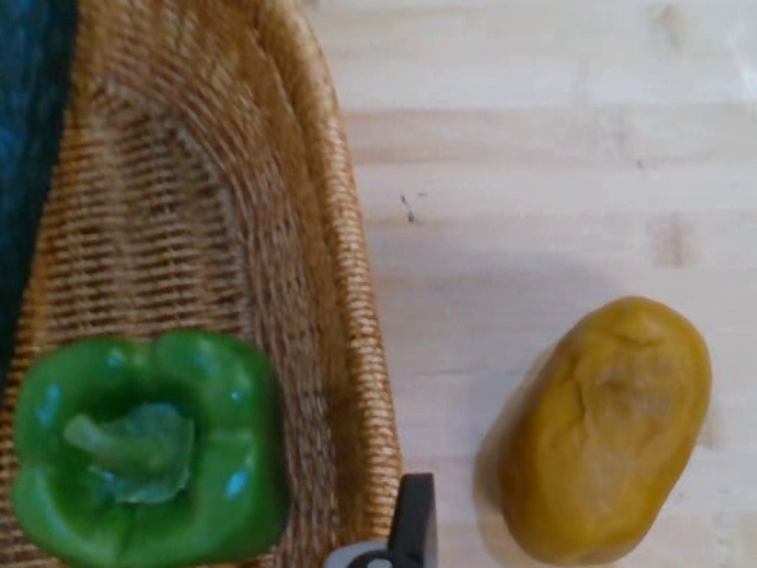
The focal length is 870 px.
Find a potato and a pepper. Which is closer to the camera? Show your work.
Potato: pixel (598, 447), depth ≈ 26.5 cm
Pepper: pixel (149, 441), depth ≈ 23.8 cm
Compare the depths: 23.8 < 26.5
Answer: pepper
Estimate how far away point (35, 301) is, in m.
0.322
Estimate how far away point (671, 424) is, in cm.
26.9
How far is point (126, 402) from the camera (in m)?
0.241
